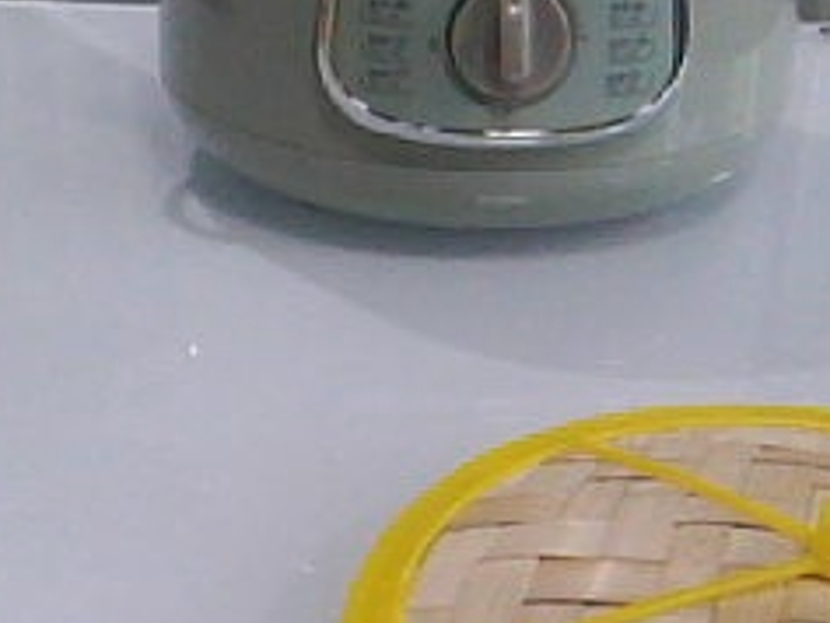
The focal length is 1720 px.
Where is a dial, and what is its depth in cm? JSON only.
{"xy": [513, 19], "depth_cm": 54.8}
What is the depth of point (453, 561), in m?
0.404
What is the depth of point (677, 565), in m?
0.383
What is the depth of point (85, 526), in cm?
45.4
